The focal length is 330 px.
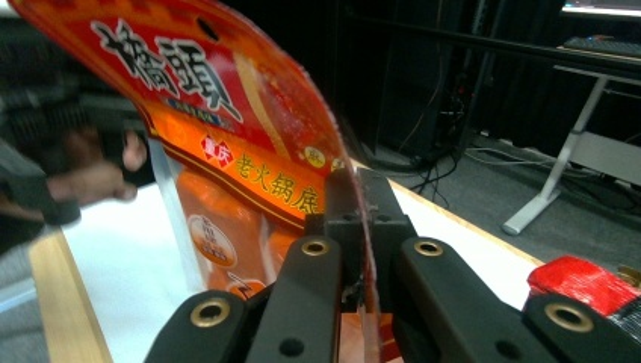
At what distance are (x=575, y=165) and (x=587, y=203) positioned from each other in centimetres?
29.8

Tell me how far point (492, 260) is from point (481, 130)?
6.342ft

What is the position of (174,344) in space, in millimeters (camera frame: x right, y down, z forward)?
(-23, 26, 52)

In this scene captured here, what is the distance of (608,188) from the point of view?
1.71m

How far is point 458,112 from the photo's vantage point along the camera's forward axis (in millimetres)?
1777

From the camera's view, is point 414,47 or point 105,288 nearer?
point 105,288

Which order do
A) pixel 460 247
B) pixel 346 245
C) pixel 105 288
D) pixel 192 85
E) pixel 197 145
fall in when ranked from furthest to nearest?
pixel 460 247, pixel 105 288, pixel 197 145, pixel 192 85, pixel 346 245

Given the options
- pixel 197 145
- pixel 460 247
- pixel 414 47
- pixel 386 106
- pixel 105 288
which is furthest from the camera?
pixel 386 106

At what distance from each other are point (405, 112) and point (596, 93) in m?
0.75

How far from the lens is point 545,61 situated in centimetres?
93.8

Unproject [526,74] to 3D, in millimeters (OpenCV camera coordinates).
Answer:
(1183, -611, 1854)

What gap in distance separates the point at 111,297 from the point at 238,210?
376mm

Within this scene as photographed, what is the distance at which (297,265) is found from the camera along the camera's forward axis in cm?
6.8

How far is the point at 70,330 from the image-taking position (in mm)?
392

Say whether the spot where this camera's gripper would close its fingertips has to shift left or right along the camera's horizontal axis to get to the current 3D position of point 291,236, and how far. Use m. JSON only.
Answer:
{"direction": "left", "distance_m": 0.021}

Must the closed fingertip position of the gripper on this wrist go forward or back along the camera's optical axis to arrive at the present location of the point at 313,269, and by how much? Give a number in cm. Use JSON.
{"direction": "back", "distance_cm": 4.5}

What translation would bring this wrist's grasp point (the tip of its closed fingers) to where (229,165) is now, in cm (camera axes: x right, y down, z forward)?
(-4.8, -1.5, 3.1)

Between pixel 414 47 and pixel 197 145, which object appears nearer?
pixel 197 145

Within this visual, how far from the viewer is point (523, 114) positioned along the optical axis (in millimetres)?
1952

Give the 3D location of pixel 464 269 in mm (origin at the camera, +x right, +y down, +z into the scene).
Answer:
(29, 17, 65)

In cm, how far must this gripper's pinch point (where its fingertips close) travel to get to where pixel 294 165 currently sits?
2.6

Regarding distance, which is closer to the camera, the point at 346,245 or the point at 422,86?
the point at 346,245

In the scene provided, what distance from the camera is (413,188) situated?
1.71 m

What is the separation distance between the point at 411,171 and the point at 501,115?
2.457 ft

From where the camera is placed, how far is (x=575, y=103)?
1.75 metres

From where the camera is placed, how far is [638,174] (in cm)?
132.7

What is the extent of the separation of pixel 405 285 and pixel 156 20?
101mm
